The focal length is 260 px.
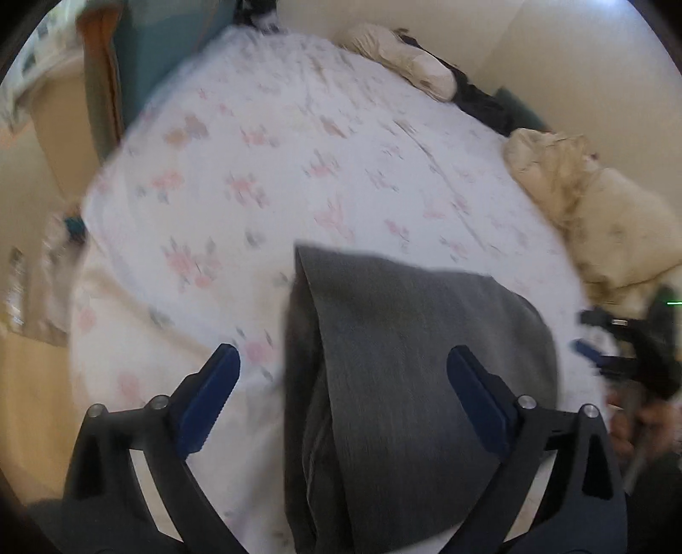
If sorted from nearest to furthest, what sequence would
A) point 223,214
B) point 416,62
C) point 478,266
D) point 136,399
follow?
1. point 136,399
2. point 223,214
3. point 478,266
4. point 416,62

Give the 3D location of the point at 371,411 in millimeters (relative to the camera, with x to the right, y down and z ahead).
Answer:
(19, 84, 144)

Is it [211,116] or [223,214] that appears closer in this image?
[223,214]

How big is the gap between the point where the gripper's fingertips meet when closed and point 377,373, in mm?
50

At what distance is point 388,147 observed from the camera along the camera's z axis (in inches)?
14.61

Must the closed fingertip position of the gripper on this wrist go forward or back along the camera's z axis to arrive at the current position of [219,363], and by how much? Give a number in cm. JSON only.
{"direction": "back", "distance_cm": 4.6}

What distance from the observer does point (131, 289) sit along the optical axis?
14.2 centimetres

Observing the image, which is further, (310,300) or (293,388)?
(310,300)

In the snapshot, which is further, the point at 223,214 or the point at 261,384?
the point at 223,214

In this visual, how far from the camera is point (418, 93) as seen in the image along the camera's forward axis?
68.9 cm

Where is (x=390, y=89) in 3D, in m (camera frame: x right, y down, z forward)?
(0.137, -0.513, 0.584)

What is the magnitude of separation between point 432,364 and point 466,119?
3.047ft

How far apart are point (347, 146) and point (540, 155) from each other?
685 mm

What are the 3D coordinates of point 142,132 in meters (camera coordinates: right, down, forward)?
(-0.218, -0.156, 0.193)

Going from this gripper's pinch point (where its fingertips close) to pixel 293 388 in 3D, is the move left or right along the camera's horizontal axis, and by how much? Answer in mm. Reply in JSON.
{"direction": "left", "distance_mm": 31}

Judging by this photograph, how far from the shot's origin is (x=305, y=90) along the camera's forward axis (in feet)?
1.225

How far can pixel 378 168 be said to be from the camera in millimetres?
328

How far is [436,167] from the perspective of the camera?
40.3cm

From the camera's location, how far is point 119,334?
4.98 inches

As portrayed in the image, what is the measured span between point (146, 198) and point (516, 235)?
0.554 m

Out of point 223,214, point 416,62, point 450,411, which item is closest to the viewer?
point 450,411

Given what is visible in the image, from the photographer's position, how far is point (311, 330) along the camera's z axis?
0.179 metres

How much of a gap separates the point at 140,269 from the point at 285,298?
0.373 feet

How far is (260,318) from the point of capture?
17.4 cm

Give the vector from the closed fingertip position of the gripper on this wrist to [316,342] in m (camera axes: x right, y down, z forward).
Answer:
(-0.016, 0.011, 0.044)

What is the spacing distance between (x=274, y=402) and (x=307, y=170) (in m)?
0.229

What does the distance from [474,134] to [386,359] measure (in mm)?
802
